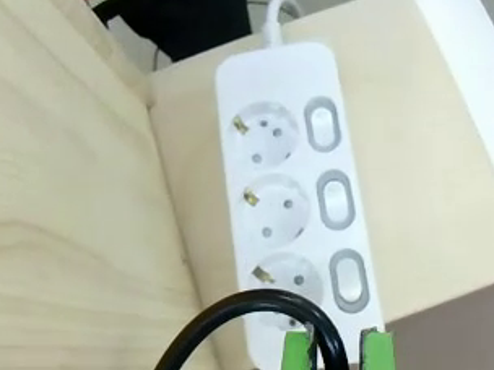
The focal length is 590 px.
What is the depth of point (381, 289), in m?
0.33
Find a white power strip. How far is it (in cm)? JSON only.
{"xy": [288, 179], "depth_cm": 30.9}
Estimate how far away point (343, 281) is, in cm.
29.1
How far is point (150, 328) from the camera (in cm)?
23.9
